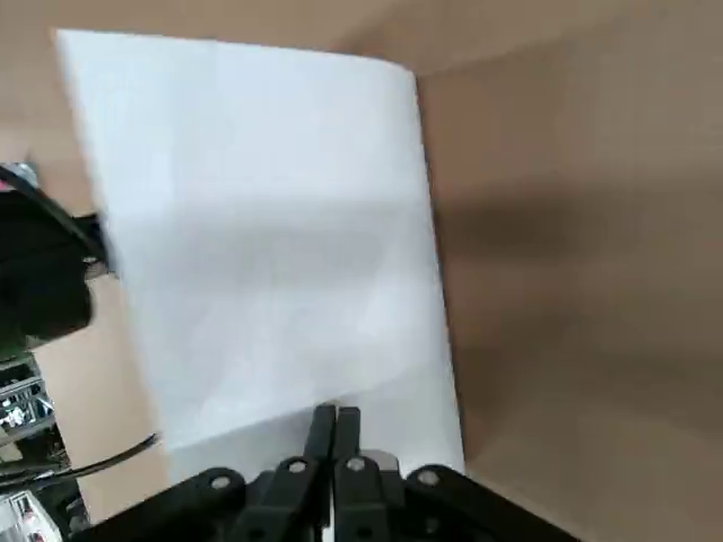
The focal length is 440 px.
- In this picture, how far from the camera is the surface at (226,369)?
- 154 mm
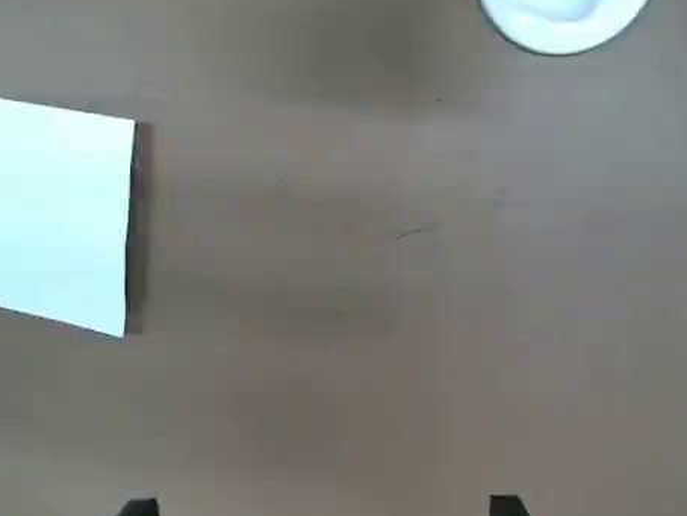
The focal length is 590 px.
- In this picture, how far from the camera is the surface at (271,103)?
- 525 mm
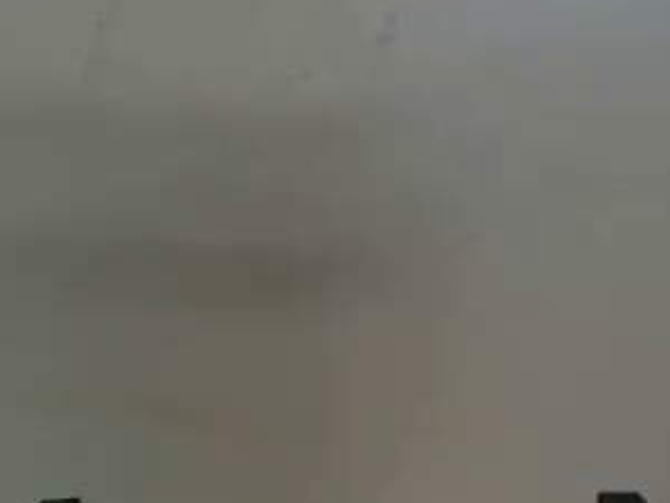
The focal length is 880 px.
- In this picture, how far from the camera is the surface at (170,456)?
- 654 mm
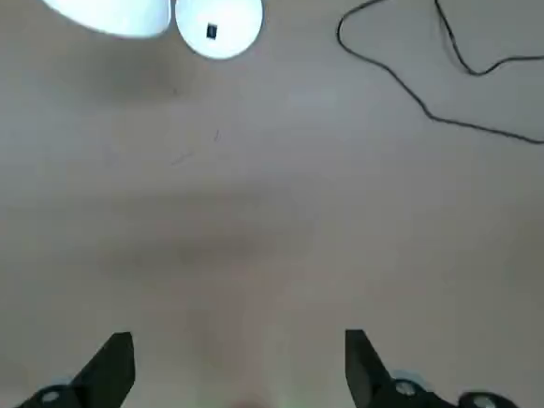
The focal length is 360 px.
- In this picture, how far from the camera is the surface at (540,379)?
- 667 mm
